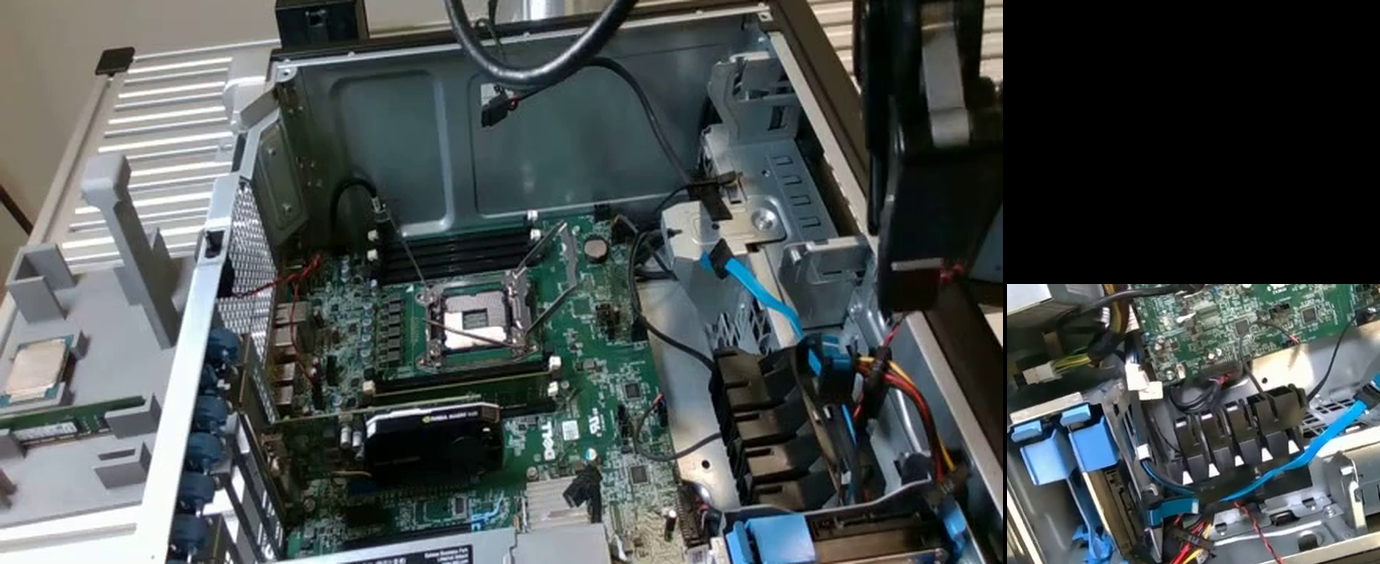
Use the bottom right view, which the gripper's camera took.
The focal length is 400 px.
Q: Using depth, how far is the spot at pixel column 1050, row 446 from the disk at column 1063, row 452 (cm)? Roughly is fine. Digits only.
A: 1
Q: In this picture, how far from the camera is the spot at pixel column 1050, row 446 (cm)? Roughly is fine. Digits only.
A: 23
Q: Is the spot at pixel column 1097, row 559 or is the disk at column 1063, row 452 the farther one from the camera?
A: spot at pixel column 1097, row 559
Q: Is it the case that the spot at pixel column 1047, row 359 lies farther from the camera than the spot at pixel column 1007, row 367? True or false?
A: true
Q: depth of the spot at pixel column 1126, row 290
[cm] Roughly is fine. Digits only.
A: 26
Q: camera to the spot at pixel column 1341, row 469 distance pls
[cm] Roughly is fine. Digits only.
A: 24
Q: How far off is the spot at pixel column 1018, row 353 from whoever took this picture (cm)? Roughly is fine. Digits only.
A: 26
